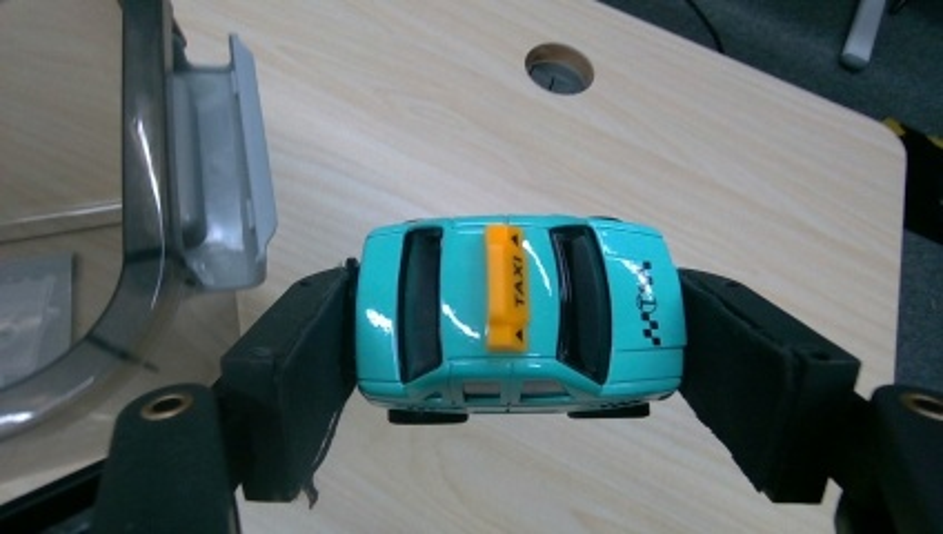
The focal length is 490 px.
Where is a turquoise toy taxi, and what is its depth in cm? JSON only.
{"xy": [517, 310], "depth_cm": 8.0}
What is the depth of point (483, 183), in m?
0.291
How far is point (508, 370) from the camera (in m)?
0.079
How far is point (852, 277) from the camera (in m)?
0.296
